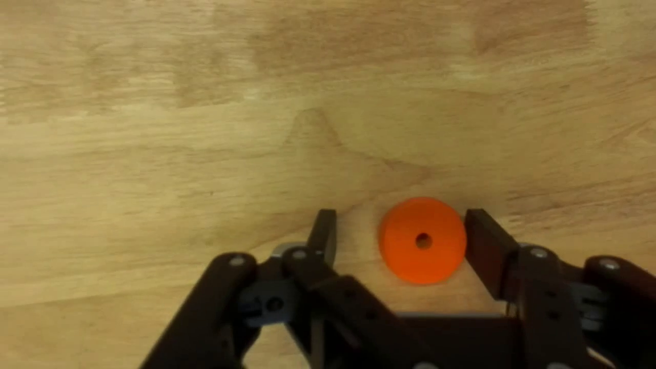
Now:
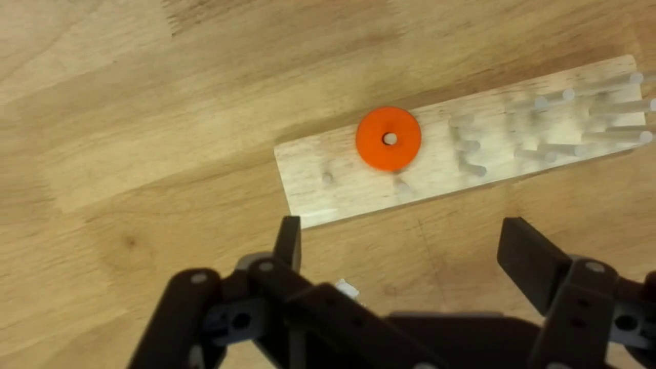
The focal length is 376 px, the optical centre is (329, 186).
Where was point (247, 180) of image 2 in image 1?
out of view
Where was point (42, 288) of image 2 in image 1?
out of view
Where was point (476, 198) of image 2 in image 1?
out of view
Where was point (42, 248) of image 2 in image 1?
out of view
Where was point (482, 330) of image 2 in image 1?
on the gripper
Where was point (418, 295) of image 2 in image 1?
out of view
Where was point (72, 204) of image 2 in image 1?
out of view
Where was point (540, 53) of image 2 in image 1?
out of view
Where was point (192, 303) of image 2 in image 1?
on the gripper
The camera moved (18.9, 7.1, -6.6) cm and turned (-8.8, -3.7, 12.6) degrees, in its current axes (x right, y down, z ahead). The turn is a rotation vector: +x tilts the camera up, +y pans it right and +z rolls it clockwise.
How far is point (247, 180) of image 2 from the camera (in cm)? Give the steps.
In image 1: out of view, so can't triangulate
Estimated depth ≈ 24.1 cm
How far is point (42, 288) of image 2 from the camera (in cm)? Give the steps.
In image 1: out of view, so can't triangulate
Estimated depth ≈ 25.2 cm
